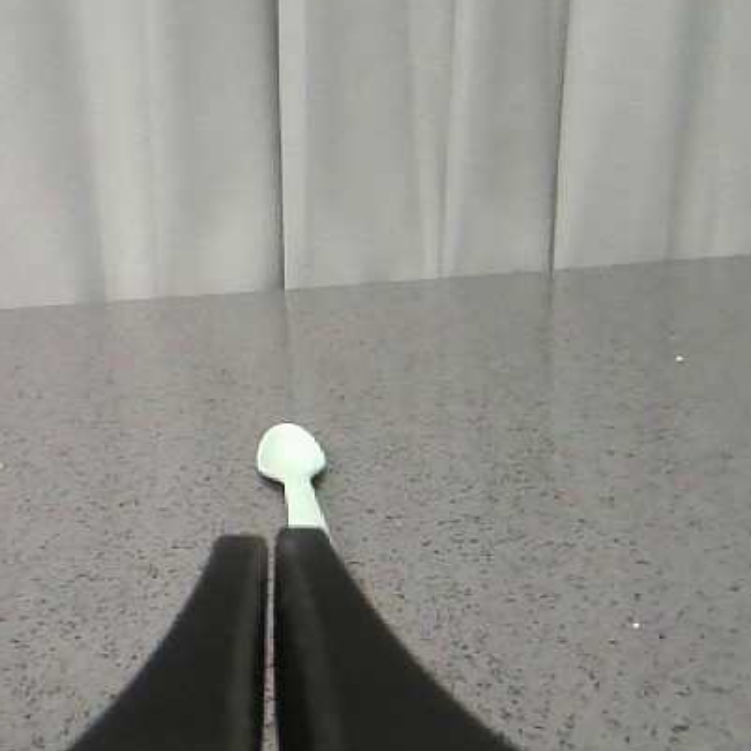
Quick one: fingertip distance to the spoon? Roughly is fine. Right now, the spoon is 0.32 m from the gripper tips.
